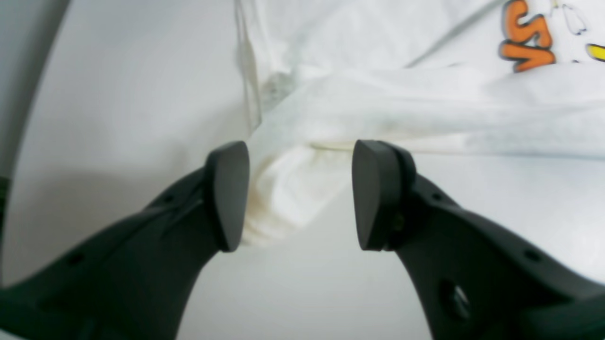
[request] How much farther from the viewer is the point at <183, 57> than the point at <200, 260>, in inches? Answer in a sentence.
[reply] How much farther the point at <183, 57> is than the point at <200, 260> from the camera: 5.9 inches.
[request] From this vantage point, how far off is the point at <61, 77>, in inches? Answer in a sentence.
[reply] Along the camera's viewing axis, the point at <61, 77> is 9.0 inches out.
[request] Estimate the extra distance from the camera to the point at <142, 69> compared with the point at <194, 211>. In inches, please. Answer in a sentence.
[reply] With the point at <194, 211> set to zero depth, the point at <142, 69> sits at 6.1 inches.
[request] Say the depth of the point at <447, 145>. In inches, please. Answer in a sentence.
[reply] The estimated depth of the point at <447, 145> from the camera is 8.2 inches.
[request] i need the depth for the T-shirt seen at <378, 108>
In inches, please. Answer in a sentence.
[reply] Measured from the camera, the T-shirt seen at <378, 108> is 8.3 inches away.
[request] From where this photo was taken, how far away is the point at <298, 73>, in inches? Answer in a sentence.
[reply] By my estimate, the point at <298, 73> is 9.0 inches from the camera.
